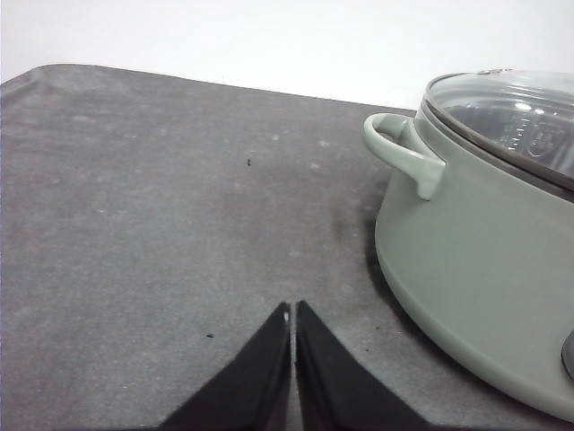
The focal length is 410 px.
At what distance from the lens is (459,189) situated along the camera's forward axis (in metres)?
0.218

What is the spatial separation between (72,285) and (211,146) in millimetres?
257

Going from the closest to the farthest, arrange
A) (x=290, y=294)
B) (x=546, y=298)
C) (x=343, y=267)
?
(x=546, y=298) < (x=290, y=294) < (x=343, y=267)

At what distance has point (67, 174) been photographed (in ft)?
1.285

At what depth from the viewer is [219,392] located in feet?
0.265

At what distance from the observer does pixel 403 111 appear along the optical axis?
73.0cm

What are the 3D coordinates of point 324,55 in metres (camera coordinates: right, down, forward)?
(0.043, -0.270, 0.690)

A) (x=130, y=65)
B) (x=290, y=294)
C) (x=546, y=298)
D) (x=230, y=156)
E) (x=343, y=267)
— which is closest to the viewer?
(x=546, y=298)

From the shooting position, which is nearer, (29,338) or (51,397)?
(51,397)

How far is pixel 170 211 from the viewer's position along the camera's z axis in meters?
0.367

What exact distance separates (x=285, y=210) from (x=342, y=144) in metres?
0.203

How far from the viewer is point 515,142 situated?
34.7cm

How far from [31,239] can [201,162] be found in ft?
0.619

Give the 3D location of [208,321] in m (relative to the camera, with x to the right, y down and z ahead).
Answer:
(-0.059, 0.070, 0.268)

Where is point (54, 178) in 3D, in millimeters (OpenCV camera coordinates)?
(-229, -34, 384)

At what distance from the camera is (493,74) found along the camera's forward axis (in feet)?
1.116

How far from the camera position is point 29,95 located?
53.7 centimetres

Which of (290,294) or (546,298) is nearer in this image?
(546,298)

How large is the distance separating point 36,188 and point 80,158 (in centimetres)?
6.5

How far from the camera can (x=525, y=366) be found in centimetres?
21.4

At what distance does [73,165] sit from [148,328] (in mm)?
233

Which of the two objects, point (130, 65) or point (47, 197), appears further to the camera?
point (130, 65)

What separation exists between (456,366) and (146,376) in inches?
7.49
